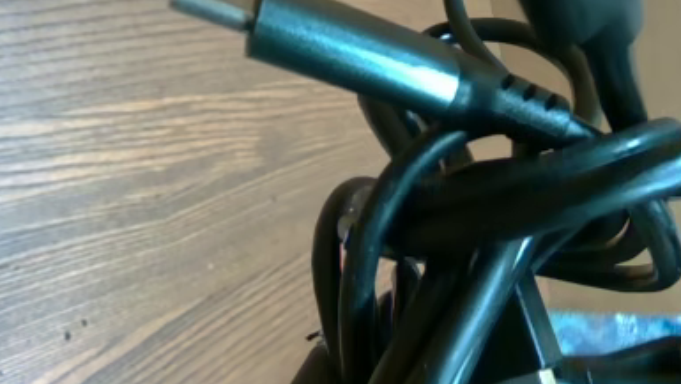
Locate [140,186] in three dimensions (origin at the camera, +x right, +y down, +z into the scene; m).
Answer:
(-0.150, -0.004, 0.452)

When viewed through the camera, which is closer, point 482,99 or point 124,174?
point 482,99

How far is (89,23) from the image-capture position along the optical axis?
434 mm

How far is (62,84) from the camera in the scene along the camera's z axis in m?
0.418

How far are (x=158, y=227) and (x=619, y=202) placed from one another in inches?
16.56

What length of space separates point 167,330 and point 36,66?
211mm

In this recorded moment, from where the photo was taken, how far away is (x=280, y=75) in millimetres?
565

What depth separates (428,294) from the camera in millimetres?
86

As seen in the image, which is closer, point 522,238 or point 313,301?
point 522,238

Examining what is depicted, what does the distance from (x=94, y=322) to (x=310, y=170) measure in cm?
24.4

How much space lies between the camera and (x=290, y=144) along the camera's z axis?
56.7 cm

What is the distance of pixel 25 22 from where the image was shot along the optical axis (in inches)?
15.87

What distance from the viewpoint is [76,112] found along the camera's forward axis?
423mm

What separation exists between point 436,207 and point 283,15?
1.40 inches

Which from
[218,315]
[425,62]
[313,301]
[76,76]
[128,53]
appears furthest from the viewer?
[313,301]

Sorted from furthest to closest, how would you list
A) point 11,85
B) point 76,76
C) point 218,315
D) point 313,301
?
point 313,301
point 218,315
point 76,76
point 11,85

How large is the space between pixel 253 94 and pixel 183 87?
7.3cm

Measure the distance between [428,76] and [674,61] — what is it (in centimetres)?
82.7

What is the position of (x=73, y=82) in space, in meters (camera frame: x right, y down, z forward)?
(-0.188, -0.078, 0.423)

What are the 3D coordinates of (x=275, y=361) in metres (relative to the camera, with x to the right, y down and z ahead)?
(-0.057, 0.152, 0.529)

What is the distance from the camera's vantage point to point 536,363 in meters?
0.117

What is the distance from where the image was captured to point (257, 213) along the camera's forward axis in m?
0.530

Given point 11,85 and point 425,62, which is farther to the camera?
point 11,85
